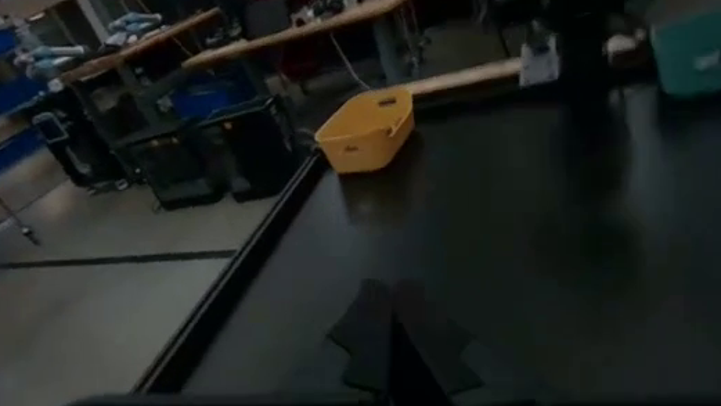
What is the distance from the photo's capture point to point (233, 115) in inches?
100.77

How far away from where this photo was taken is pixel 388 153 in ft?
1.930

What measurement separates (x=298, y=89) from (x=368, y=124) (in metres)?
3.526

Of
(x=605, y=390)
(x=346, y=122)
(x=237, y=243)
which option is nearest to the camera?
(x=605, y=390)

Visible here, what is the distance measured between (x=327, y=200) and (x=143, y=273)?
2198 millimetres

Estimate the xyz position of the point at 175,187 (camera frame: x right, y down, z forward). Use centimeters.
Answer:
(-129.1, -10.5, 305.6)

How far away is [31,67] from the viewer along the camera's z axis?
337.0cm

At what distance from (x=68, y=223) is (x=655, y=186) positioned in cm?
411.0

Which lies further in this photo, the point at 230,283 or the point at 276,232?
the point at 276,232

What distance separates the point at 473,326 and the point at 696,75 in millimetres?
380

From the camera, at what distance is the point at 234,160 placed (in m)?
2.706

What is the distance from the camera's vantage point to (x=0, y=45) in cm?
395.7

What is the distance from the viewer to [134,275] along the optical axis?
95.23 inches

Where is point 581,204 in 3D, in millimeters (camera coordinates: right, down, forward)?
(199, 2, 413)

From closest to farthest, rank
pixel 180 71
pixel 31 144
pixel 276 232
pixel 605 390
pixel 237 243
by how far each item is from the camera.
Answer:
pixel 605 390
pixel 276 232
pixel 237 243
pixel 180 71
pixel 31 144

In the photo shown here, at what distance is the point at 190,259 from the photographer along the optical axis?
237.1cm

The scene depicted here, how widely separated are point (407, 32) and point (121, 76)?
2.155 meters

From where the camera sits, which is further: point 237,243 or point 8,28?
point 8,28

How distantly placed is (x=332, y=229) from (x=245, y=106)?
2.251m

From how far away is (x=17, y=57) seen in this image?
3.891 meters

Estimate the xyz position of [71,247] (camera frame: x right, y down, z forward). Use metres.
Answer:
(-2.072, 0.316, 3.078)

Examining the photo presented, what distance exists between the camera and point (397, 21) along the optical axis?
10.117 feet

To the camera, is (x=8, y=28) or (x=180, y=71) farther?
(x=8, y=28)
